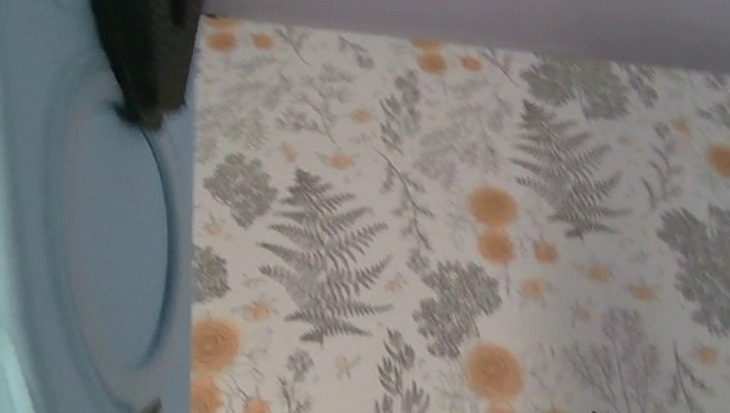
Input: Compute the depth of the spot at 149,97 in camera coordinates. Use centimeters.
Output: 10.2 centimetres
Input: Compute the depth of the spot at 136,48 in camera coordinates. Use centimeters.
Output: 9.7 centimetres
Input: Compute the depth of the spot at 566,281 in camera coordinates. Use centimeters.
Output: 47.8 centimetres
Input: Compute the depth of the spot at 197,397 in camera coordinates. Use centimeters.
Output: 39.1 centimetres
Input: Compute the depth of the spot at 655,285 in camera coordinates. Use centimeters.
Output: 48.5 centimetres
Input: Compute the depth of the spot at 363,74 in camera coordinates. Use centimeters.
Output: 59.6 centimetres
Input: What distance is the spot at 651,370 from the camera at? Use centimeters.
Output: 44.0 centimetres
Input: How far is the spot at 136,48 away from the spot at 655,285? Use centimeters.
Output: 47.6 centimetres
